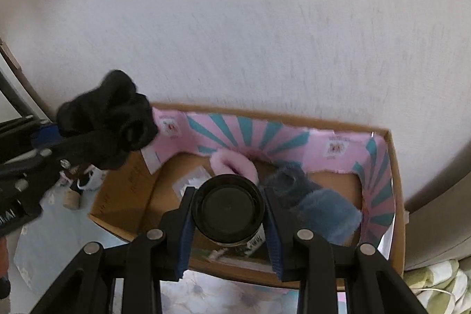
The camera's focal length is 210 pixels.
<question>What's the round black jar at pixel (229, 211)'s width? Answer in millimeters. Format: JSON</question>
<answer>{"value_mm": 35}</answer>
